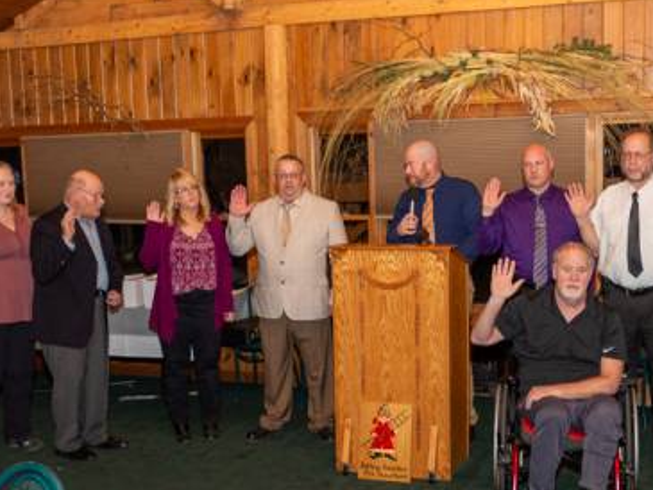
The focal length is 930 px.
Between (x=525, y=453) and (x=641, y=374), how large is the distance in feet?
2.39

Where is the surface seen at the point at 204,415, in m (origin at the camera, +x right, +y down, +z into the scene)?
(-0.74, 1.05, 5.78)

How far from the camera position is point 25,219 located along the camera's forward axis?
5.57 meters

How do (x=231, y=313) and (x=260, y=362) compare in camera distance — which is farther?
(x=260, y=362)

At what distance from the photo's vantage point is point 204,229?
5.69 meters

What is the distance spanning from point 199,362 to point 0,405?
70.4 inches

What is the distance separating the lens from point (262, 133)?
722cm

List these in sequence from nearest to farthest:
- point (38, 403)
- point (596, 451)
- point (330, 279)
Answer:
point (596, 451), point (330, 279), point (38, 403)

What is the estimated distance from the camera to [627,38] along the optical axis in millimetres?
6073

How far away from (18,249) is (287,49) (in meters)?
2.70

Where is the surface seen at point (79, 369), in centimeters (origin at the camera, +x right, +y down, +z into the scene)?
(-138, 71, 540)

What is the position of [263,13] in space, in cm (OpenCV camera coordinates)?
(-46, -173, 714)

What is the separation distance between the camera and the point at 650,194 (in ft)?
15.7

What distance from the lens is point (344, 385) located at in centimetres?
484

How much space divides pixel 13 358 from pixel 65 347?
376 millimetres

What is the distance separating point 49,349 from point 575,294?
306 centimetres

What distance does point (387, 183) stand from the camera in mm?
6940

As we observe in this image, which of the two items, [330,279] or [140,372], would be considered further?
[140,372]

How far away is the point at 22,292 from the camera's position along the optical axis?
17.6ft

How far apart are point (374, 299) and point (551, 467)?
4.41ft

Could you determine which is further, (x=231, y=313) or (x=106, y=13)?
(x=106, y=13)

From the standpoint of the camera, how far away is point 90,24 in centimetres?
782

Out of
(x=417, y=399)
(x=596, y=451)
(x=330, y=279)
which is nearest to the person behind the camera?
(x=596, y=451)
